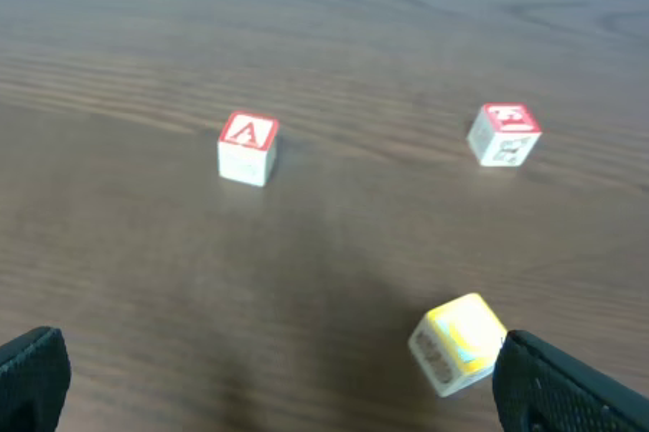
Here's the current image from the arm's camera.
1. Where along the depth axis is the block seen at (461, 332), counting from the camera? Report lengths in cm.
~20.2cm
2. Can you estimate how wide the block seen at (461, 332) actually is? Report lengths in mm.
~40mm
